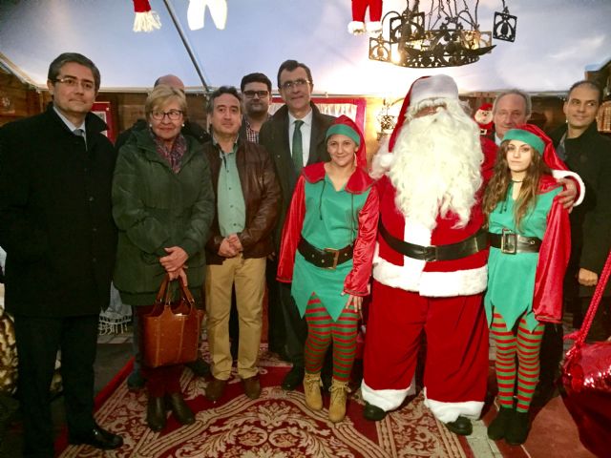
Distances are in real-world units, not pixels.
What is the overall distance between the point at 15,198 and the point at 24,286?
43 centimetres

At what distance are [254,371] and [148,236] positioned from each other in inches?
50.7

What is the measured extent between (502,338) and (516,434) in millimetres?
575

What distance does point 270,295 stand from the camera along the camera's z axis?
3.55m

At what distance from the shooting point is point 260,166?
9.50ft

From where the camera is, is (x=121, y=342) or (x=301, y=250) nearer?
(x=301, y=250)

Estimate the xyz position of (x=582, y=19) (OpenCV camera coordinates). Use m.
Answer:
(3.73, -2.82, 5.81)

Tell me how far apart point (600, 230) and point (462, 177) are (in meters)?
1.24

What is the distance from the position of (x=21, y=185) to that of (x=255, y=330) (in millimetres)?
1646

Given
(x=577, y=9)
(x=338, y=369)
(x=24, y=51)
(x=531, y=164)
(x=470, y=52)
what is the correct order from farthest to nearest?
(x=24, y=51) → (x=577, y=9) → (x=470, y=52) → (x=338, y=369) → (x=531, y=164)

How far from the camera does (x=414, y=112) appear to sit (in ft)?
8.52

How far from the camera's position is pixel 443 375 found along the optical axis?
8.39ft

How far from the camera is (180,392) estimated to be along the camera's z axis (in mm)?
2725

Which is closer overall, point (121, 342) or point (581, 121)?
point (581, 121)

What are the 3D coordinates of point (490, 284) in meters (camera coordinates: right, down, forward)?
(1.06, 0.32, 2.47)

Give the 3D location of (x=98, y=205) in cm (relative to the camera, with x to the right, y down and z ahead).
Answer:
(-106, -12, 223)

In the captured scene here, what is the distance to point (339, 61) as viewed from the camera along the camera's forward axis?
6855 mm

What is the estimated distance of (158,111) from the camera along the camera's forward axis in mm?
2418

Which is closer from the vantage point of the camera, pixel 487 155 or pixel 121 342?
pixel 487 155

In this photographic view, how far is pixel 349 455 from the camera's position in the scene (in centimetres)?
241

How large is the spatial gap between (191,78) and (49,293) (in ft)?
19.0

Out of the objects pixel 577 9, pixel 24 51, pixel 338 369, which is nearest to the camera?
pixel 338 369

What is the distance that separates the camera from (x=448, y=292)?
2.42m
